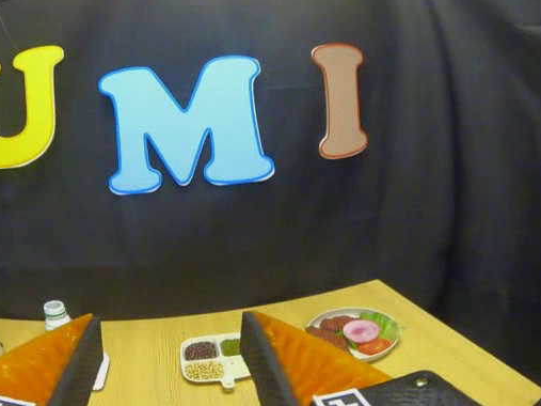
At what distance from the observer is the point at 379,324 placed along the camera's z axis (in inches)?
26.80

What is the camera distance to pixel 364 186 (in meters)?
0.85

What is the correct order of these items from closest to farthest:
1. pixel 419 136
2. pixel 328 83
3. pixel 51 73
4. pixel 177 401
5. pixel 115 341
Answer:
pixel 177 401 → pixel 51 73 → pixel 115 341 → pixel 328 83 → pixel 419 136

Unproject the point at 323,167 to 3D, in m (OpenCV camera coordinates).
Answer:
(0.128, -0.092, 0.799)

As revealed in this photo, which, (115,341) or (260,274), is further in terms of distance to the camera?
(260,274)

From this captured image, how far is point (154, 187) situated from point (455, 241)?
855 millimetres

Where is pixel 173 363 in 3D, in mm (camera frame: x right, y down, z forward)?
(-162, 362, 580)

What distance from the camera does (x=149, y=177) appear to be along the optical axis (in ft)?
2.19

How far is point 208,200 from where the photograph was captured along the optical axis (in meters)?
0.72

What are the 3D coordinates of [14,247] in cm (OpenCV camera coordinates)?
(-54.1, 12.7, 58.9)

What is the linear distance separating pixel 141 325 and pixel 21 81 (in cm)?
68.5

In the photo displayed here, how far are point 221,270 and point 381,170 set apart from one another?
1.605ft

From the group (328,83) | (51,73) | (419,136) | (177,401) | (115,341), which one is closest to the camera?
(177,401)

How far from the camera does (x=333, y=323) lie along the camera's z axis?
2.315 feet

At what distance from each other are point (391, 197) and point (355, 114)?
10.39 inches

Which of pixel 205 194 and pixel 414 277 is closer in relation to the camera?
pixel 205 194

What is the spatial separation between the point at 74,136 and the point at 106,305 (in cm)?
44.0

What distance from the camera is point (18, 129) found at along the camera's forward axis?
21.94 inches

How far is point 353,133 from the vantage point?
803 mm

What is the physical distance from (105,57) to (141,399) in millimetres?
761

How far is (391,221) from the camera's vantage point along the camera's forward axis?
900mm

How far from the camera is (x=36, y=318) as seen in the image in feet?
2.07

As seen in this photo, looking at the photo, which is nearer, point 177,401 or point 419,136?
point 177,401
